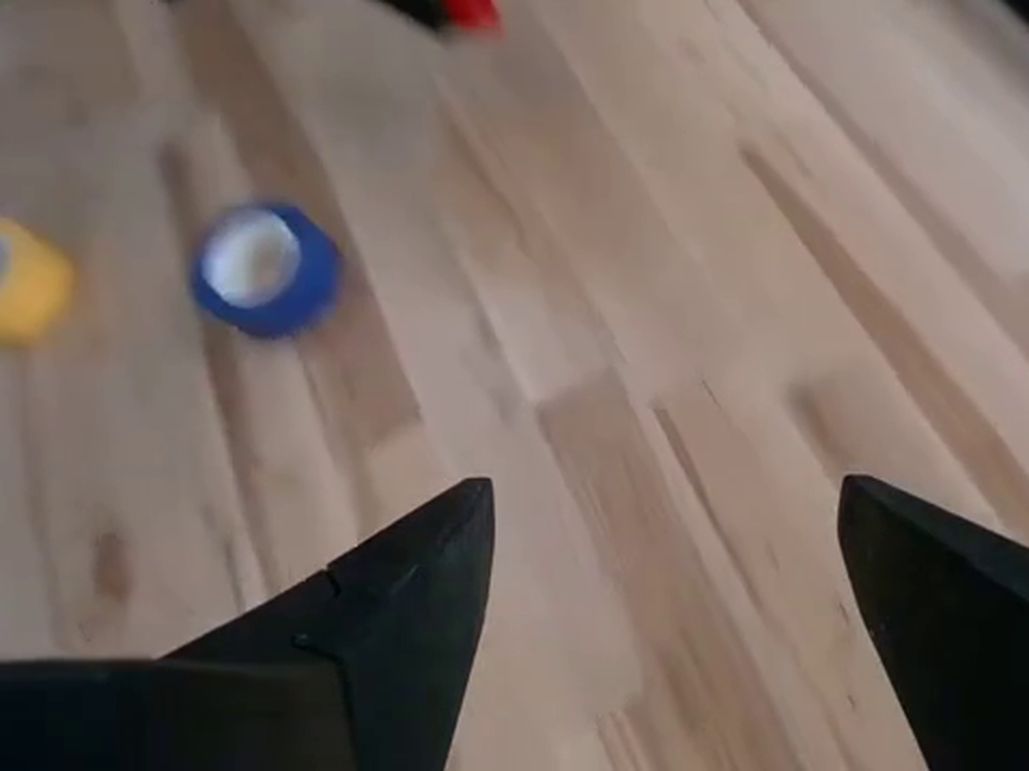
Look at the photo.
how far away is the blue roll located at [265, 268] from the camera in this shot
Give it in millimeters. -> approximately 341 mm
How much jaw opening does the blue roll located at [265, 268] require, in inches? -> approximately 2.6 in
